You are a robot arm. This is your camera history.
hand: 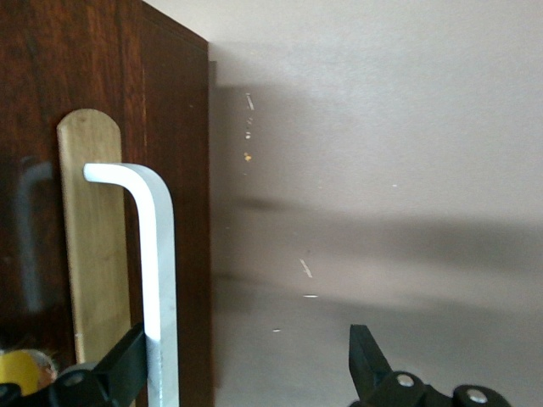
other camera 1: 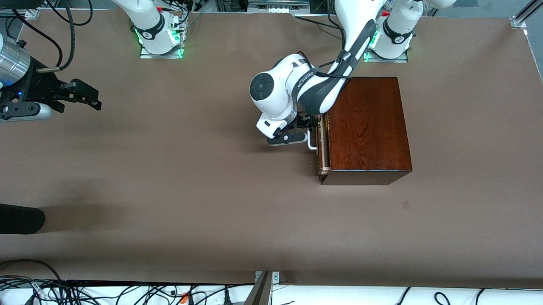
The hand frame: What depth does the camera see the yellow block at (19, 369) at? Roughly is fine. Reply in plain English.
It's about 124 millimeters away.
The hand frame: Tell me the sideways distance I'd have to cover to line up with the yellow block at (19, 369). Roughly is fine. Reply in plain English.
I'd say 86 millimeters to the left.
